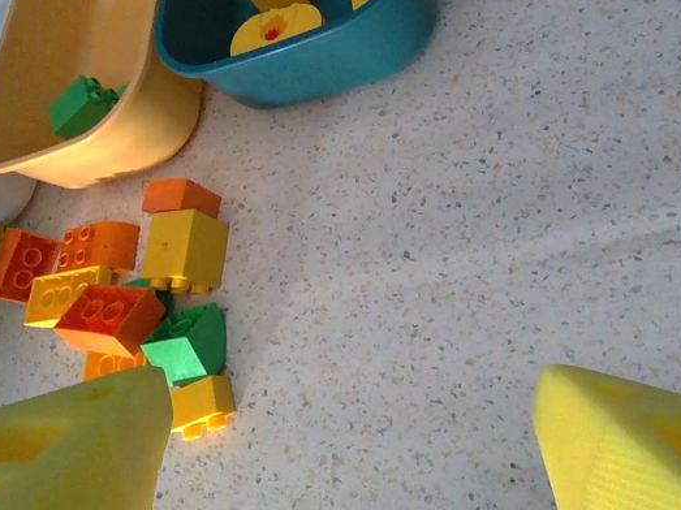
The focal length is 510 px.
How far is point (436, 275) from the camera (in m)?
0.240
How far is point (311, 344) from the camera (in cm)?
25.7
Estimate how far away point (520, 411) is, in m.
0.205
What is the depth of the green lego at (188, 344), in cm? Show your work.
True size ≈ 4.2 cm
Endpoints: (145, 356), (226, 334)
Size in the image = √((226 - 145)² + (356 - 334)²) = 84 px
Depth = focal length × true size / size in the image = 510 × 4.2 / 84 = 25.5 cm
